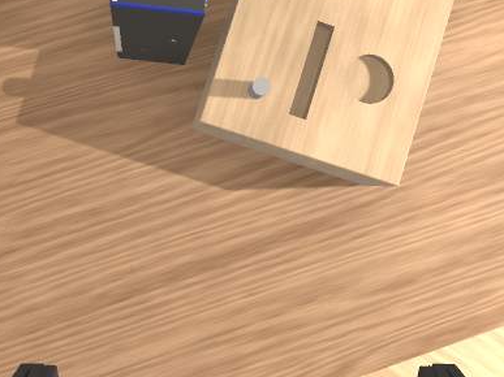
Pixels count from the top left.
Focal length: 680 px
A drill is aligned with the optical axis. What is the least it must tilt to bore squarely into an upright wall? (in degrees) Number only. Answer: 80
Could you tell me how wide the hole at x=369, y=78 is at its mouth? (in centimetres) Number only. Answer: 2.5
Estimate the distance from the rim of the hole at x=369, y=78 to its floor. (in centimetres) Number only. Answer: 0.7
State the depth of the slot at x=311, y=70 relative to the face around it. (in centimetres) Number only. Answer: 0.9
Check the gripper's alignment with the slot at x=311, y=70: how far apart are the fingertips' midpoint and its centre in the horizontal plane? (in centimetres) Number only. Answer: 11.2
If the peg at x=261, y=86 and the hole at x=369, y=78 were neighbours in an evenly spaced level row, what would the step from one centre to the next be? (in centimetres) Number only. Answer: 5.8
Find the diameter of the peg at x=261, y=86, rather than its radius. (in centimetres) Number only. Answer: 0.9
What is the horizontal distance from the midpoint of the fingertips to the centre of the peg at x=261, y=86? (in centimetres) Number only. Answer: 8.7
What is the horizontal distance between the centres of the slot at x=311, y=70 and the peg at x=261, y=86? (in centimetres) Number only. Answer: 3.0
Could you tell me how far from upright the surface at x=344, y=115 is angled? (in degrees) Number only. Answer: 90
